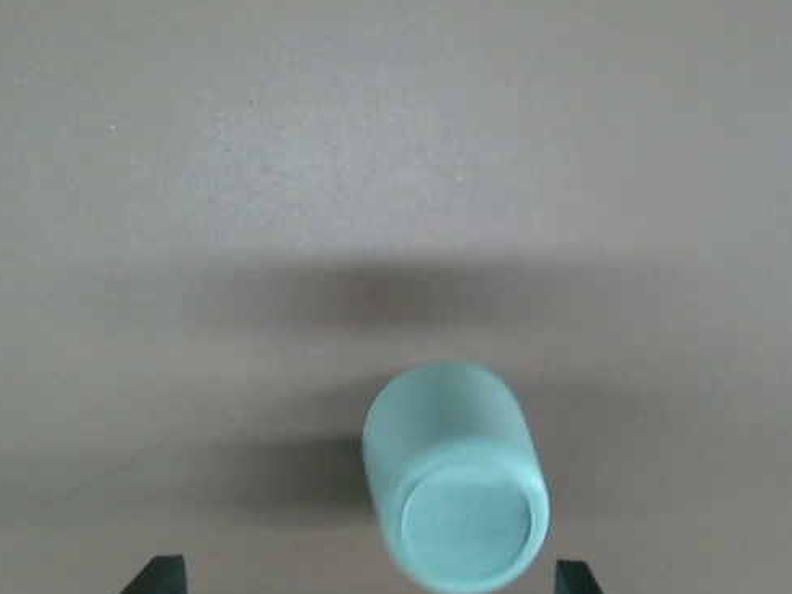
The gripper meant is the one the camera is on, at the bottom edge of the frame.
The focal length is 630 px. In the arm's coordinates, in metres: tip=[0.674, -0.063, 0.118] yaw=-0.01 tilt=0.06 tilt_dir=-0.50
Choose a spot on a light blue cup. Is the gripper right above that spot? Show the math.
Light blue cup: pixel (455, 481)
Spot straight below the gripper: (377, 506)
Offset right in the picture ~ 0.025 m
Offset up in the picture ~ 0.012 m
Picture right, in the arm's axes = (cos(yaw), sin(yaw)) = (cos(-0.01), sin(-0.01)) = (1.000, -0.010)
Picture up, in the arm's axes = (-sin(yaw), cos(yaw)) = (0.010, 1.000)
Move = offset right * picture right + offset up * picture up = 0.025 * (1.000, -0.010) + 0.012 * (0.010, 1.000) = (0.025, 0.012) m
Target = tip + move = (0.674, -0.063) + (0.025, 0.012) = (0.699, -0.051) m
Length of the move = sqrt(0.025**2 + 0.012**2) = 0.028 m
Lined up (within 0.02 m)? 0.028 >= 0.02, so no
